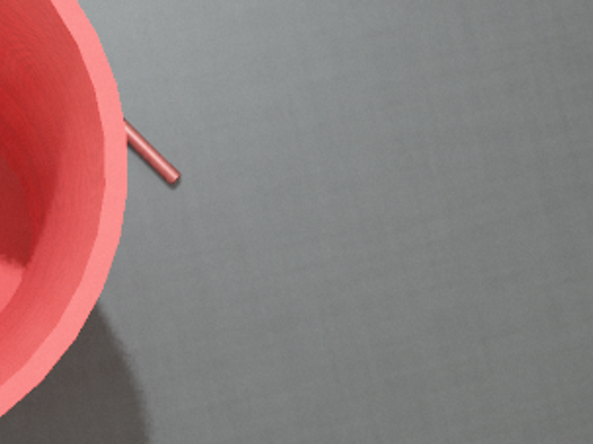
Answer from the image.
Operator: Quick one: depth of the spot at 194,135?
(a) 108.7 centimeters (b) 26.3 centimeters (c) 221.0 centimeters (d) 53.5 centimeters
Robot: b
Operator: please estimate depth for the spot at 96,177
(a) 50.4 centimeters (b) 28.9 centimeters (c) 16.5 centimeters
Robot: c
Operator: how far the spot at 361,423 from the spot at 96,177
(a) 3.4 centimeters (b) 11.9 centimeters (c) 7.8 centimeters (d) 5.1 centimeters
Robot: b
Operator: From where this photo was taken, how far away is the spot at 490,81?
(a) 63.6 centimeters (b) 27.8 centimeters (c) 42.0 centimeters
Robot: b
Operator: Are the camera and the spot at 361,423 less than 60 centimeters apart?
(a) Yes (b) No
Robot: a
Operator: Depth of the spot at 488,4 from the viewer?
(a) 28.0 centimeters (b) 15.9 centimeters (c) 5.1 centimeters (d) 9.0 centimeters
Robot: a
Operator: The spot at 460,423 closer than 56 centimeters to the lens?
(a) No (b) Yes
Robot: b
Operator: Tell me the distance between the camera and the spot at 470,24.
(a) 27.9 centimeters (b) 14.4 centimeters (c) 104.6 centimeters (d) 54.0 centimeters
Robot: a
